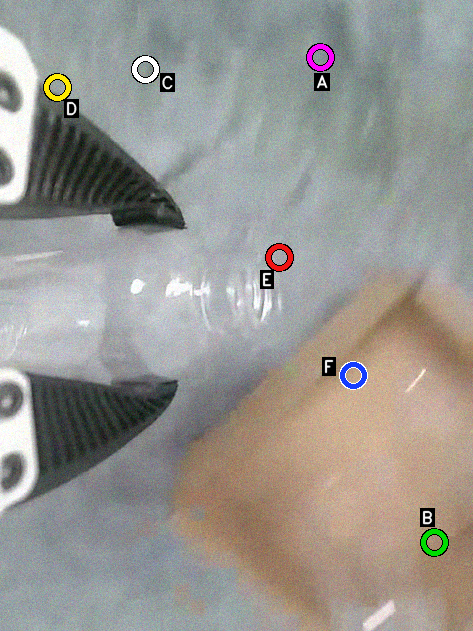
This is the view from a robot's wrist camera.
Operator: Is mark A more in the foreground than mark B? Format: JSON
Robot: {"estimate": true}
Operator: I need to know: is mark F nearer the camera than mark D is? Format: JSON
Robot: {"estimate": false}
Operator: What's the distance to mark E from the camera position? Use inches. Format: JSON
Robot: {"estimate_in": 9.3}
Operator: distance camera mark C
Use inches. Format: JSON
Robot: {"estimate_in": 8.7}
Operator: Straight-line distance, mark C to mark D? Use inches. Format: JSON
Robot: {"estimate_in": 1.8}
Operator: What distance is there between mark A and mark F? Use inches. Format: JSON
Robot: {"estimate_in": 6.9}
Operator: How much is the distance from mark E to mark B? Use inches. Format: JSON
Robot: {"estimate_in": 8.4}
